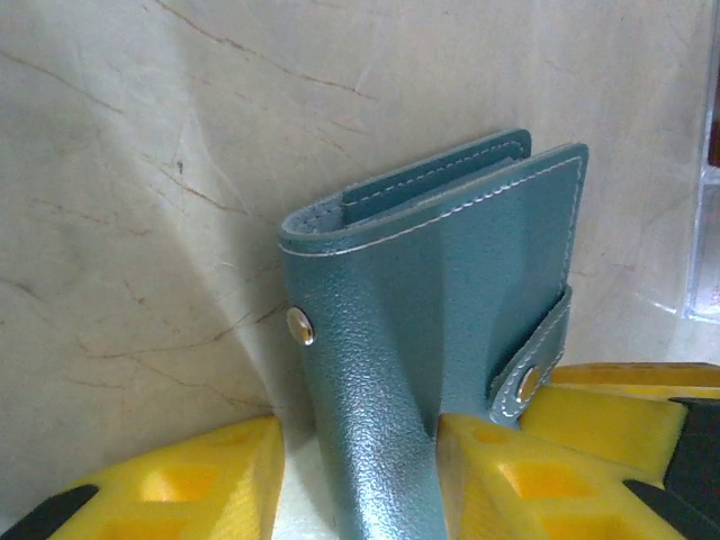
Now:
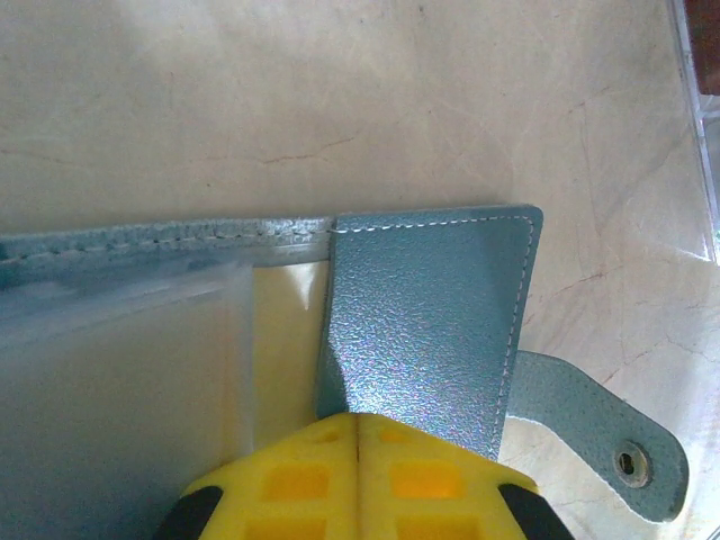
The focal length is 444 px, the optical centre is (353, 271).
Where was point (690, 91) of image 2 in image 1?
[701, 161]
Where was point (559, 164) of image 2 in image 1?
[640, 165]
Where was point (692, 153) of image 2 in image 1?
[691, 210]
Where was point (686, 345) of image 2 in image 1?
hidden
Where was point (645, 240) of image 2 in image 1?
[657, 260]
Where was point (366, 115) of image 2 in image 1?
[585, 64]
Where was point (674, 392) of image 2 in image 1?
hidden
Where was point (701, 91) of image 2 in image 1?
[708, 163]
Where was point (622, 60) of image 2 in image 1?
[680, 115]
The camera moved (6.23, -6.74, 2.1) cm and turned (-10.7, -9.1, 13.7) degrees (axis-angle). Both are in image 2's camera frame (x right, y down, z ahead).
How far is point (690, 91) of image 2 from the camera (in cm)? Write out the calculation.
Same point in image 1: (701, 161)
Lens distortion: small
With the camera's turn undone = (701, 161) rotated by (10.7, 9.1, -13.7) degrees = (816, -72)
Parallax in y = -72 - 91 = -163 px
Pixels from centre = -72 - 271 = -343 px
Depth = (focal length * move down - pixels from centre * move ahead) / parallax = (444 * (-6.74) - (-343) * 2.1) / (-163) = (-2992.56 - (-720.3)) / (-163) = -2272.26 / (-163) = 13.9 cm
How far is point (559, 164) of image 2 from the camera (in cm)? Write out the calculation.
Same point in image 1: (640, 165)
Lens distortion: small
With the camera's turn undone = (640, 165) rotated by (10.7, 9.1, -13.7) degrees = (731, -40)
Parallax in y = -40 - 164 = -204 px
Pixels from centre = -40 - 271 = -311 px
Depth = (focal length * move down - pixels from centre * move ahead) / parallax = (444 * (-6.74) - (-311) * 2.1) / (-204) = (-2992.56 - (-653.1)) / (-204) = -2339.46 / (-204) = 11.5 cm
